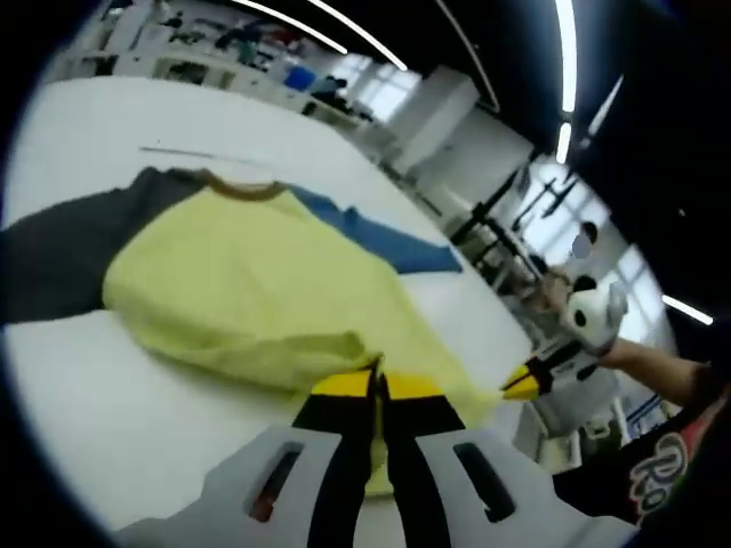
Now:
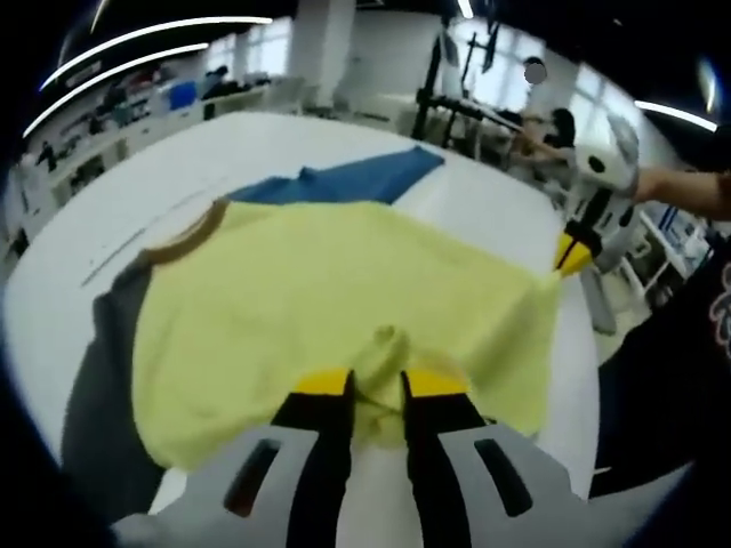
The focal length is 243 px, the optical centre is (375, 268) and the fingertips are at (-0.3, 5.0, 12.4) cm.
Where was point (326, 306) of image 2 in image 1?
[309, 305]
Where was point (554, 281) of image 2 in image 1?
[493, 397]
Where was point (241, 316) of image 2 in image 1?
[246, 267]
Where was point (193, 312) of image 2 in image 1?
[213, 238]
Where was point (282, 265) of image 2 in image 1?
[297, 259]
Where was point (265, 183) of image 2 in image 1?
[319, 197]
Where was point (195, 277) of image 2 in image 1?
[231, 219]
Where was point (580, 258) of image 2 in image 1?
[527, 389]
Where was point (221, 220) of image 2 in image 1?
[273, 197]
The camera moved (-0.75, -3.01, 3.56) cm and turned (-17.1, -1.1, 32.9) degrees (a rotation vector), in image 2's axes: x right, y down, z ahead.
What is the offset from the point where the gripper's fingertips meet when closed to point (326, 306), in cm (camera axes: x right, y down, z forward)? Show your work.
Same point in image 1: (309, 305)
Lens distortion: small
With the camera's turn undone = (309, 305) rotated by (17.1, 1.1, -32.9) degrees = (325, 264)
Shift in y = 264 - 306 = -42 px
Pixels from centre = 264 - 268 = -4 px
Depth = (focal length * move down - pixels from centre * move ahead) / shift = (243 * (-3.01) - (-4) * 3.56) / (-42) = (-731.43 - (-14.24)) / (-42) = -717.19 / (-42) = 17.1 cm
Right of the camera: about -3.6 cm
Down from the camera: about 2.8 cm
From the fingertips = (right, down, depth) - fingertips = (-3.6, 2.8, 17.1) - (-0.3, 5.0, 12.4) = (-3.3, -2.2, 4.7) cm
Would closing now pinch that exact spot? no
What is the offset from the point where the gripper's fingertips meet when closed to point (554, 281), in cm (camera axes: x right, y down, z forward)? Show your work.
Same point in image 1: (493, 397)
Lens distortion: too large to triangulate
Depth: about 21.3 cm
Right of the camera: about 19.6 cm
Down from the camera: about 1.5 cm
From the fingertips = (right, down, depth) - fingertips = (19.6, 1.5, 21.3) - (-0.3, 5.0, 12.4) = (19.9, -3.5, 8.9) cm
Would closing now pinch that exact spot? no
